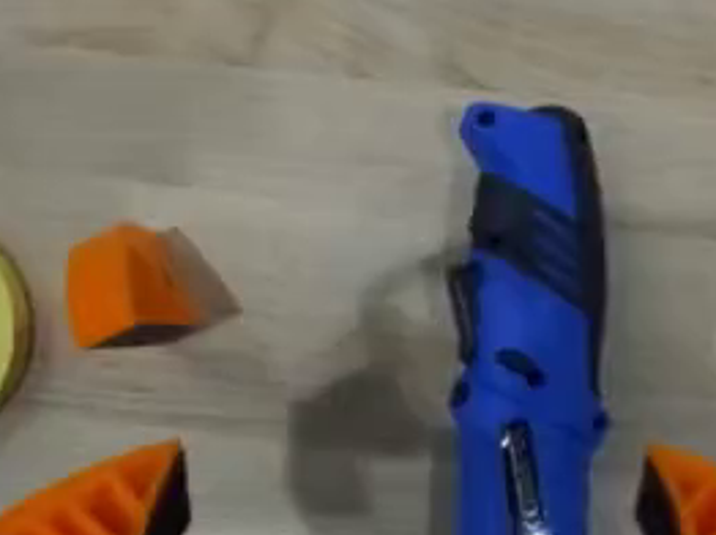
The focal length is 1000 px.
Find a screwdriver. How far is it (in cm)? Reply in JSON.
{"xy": [526, 397], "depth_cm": 34.0}
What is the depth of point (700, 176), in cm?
37.2
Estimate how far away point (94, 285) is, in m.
0.308
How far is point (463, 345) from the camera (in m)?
0.352
